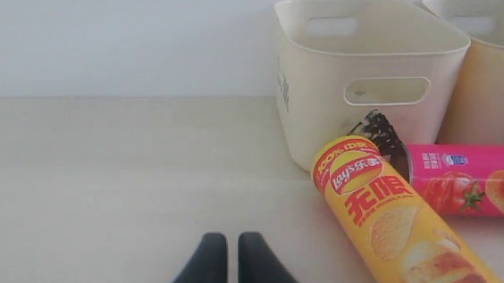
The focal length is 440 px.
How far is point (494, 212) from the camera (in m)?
0.411
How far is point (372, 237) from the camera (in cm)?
34.1
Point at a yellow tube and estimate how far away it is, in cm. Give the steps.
Pixel: (409, 267)
Edge pixels: (377, 281), (452, 231)
Size in the image = √((452 − 377)² + (281 − 231)²) = 90 px
Real size ≈ 6.4 cm
Distance from the camera = focal length × real size / size in the image = 440 × 6.4 / 90 = 31.3 cm
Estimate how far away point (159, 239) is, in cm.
41.7
